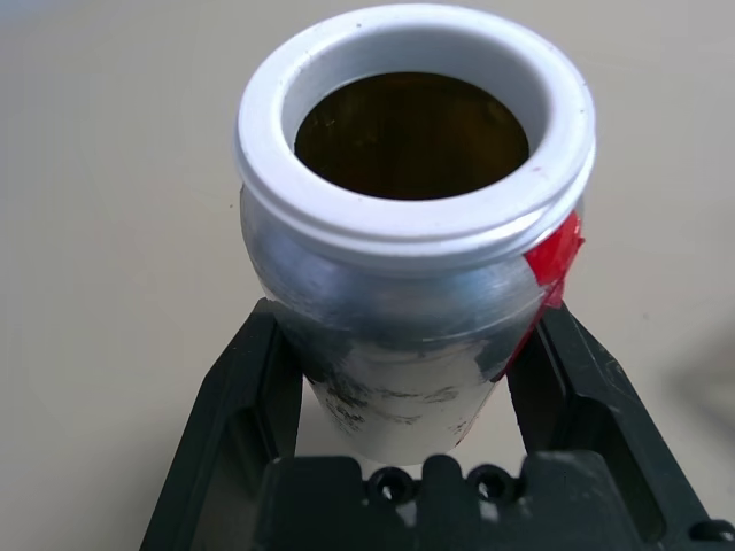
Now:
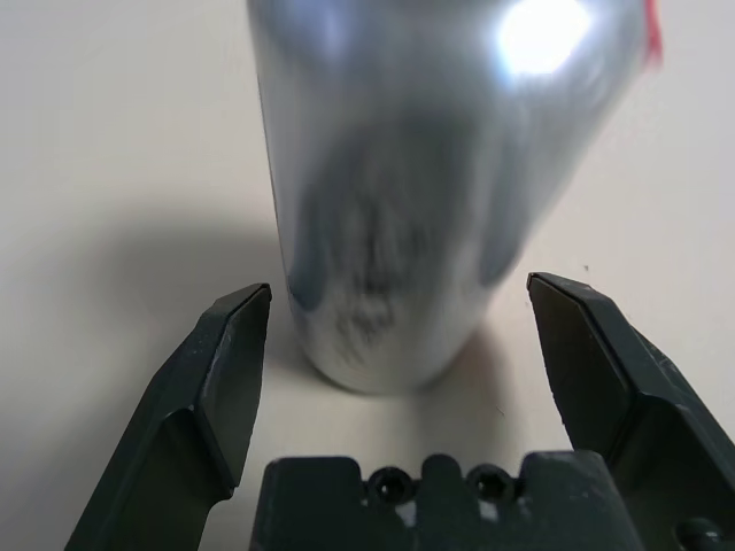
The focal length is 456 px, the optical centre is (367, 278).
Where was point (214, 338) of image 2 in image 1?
on the gripper
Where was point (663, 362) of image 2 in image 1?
on the gripper
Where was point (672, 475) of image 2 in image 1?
on the gripper
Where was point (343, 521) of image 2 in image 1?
on the gripper
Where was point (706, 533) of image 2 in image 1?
on the gripper
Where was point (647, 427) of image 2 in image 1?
on the gripper
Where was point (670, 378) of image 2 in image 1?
on the gripper
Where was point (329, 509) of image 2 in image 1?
on the gripper
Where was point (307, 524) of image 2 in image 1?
on the gripper
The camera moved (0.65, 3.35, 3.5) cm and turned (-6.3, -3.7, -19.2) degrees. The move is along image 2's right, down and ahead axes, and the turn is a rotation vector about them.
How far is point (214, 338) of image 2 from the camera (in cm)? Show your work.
Same point in image 1: it moves with the camera, so can't triangulate
Depth by eye ~ 9.2 cm
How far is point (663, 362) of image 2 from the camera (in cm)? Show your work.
Same point in image 1: it moves with the camera, so can't triangulate
Depth by eye ~ 8.1 cm
